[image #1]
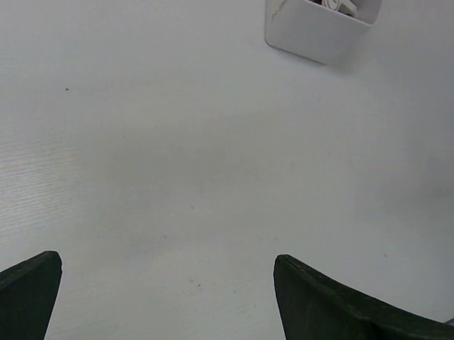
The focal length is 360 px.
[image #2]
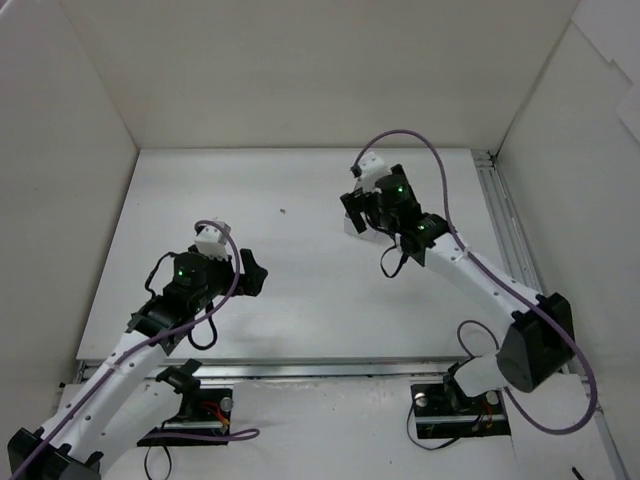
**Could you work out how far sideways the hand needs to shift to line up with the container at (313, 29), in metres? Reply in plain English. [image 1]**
Looks like 0.149 m right.

